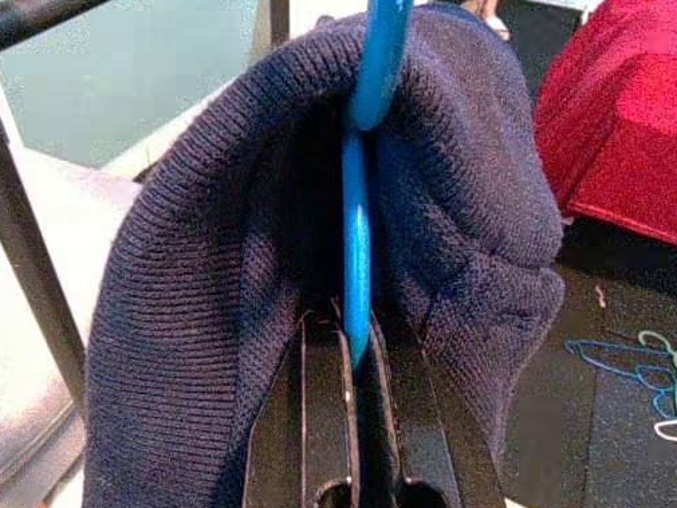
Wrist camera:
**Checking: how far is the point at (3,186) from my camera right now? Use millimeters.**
229

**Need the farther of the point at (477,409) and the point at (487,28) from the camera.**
point at (487,28)

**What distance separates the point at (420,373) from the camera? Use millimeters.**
82

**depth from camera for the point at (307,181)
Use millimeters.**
91

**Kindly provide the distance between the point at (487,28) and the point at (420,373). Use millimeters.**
89

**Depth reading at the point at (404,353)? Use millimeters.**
86

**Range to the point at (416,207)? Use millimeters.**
87

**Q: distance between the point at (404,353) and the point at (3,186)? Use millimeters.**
217

